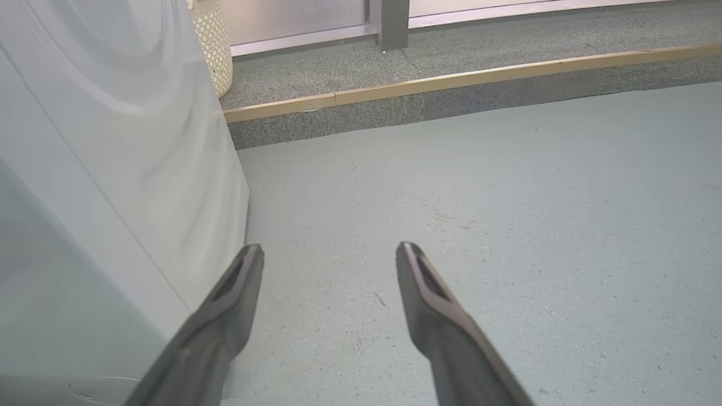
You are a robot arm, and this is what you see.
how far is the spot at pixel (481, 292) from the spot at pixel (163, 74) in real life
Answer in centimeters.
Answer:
~57.1 centimeters
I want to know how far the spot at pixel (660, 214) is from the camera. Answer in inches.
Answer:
~27.4 inches
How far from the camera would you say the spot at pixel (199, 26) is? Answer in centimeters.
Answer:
~74.1 centimeters
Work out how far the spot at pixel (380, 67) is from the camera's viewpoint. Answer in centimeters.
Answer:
~97.4 centimeters
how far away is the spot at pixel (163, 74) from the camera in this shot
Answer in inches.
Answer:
~15.1 inches
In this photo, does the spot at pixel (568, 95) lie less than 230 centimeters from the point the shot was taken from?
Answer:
yes
